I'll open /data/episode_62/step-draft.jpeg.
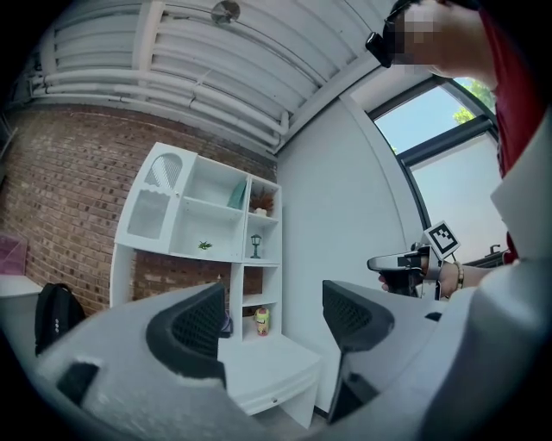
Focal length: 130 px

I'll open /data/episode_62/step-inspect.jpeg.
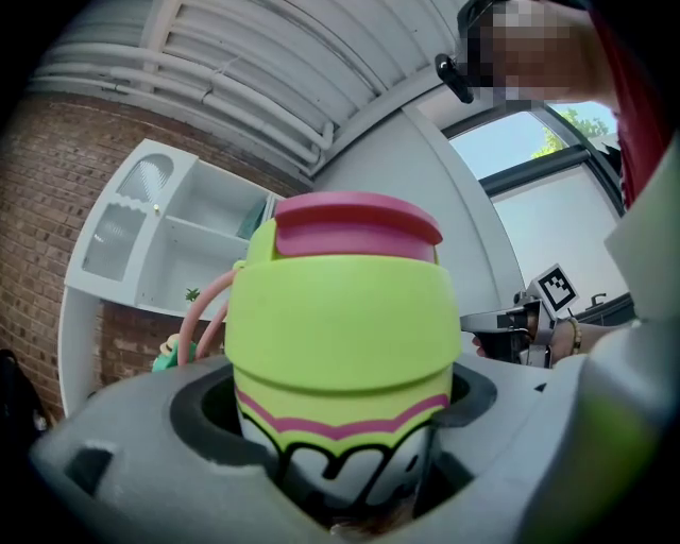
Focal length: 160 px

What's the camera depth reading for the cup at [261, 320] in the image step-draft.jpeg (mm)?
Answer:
~715 mm.
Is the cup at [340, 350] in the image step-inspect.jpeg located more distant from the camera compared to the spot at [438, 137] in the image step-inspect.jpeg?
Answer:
No.
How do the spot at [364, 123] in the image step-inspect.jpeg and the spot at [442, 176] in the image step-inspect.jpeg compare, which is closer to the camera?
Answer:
The spot at [442, 176] in the image step-inspect.jpeg.
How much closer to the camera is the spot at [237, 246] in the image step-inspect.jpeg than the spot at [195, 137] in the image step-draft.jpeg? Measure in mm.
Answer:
470 mm.
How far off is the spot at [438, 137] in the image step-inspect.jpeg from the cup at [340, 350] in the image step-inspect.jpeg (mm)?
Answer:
~1141 mm.
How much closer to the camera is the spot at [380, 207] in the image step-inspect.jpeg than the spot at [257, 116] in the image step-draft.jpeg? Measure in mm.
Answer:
998 mm.
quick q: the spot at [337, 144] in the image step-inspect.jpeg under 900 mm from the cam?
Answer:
No.
